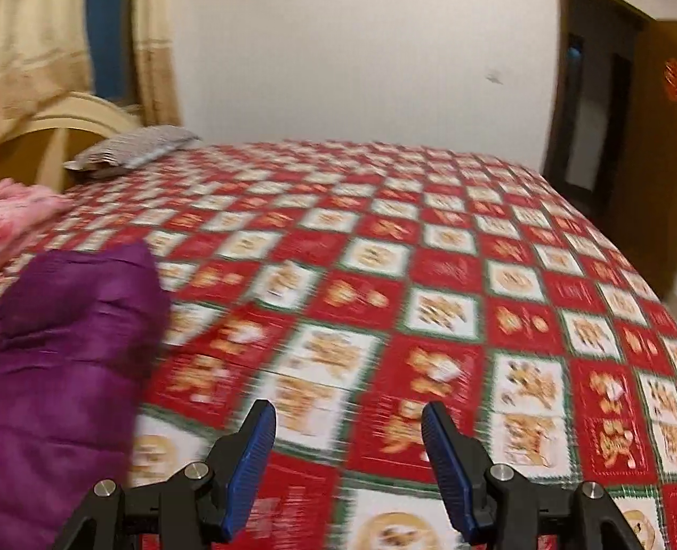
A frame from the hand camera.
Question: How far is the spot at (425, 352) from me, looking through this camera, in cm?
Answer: Around 30.6 cm

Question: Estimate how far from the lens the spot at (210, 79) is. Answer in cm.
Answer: Around 196.2 cm

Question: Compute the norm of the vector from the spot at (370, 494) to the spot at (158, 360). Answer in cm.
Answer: Around 24.2 cm

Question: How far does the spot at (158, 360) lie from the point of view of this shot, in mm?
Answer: Around 292 mm

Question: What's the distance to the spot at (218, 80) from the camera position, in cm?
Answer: Around 196.4 cm

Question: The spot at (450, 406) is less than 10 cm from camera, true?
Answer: No

